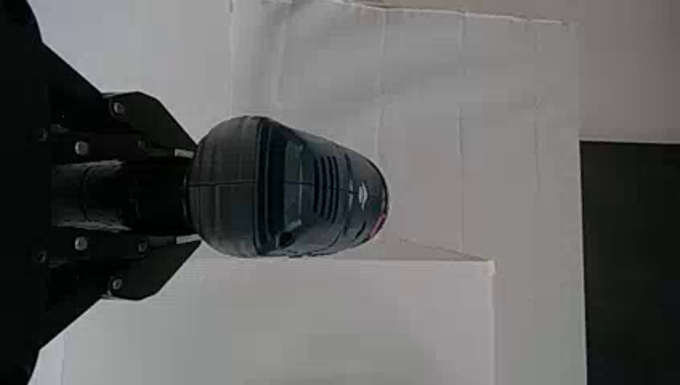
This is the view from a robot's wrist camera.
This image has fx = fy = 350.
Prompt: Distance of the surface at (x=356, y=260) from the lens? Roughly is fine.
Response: Approximately 34 cm.

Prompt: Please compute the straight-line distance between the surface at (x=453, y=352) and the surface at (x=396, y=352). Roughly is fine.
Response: Approximately 6 cm.

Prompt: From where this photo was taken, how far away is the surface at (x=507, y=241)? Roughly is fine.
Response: Approximately 95 cm.

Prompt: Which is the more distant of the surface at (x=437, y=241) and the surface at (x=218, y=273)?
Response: The surface at (x=437, y=241).

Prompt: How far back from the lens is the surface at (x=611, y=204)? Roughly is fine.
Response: Approximately 101 cm.

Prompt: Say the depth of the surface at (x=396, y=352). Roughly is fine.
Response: Approximately 33 cm.

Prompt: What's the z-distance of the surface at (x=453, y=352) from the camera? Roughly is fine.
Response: Approximately 34 cm.

